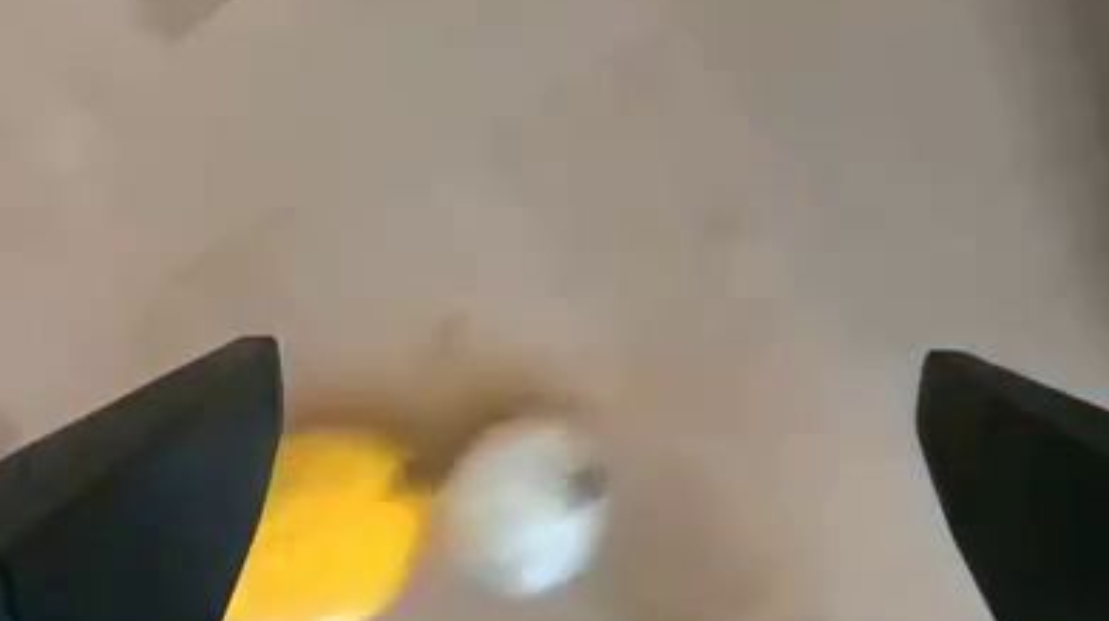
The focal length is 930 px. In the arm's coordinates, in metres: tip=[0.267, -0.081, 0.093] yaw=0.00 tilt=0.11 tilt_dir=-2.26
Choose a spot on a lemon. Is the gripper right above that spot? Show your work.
Lemon: at (319, 531)
Spot straight below the gripper: (612, 108)
Offset right in the image: about -0.062 m
Offset up in the image: about -0.086 m
Image right, in the arm's axes = (cos(yaw), sin(yaw)) = (cos(0.00), sin(0.00)) = (1.000, 0.000)
Image up, in the arm's axes = (-sin(yaw), cos(yaw)) = (0.000, 1.000)
Move = offset right * image right + offset up * image up = -0.062 * (1.000, 0.000) + (-0.086) * (0.000, 1.000) = (-0.062, -0.086) m
Target = tip + move = (0.267, -0.081) + (-0.062, -0.086) = (0.205, -0.167) m
Length of the move = sqrt((-0.062)^2 + (-0.086)^2) = 0.106 m
Lined up (within 0.02 m)? 0.106 >= 0.02, so no
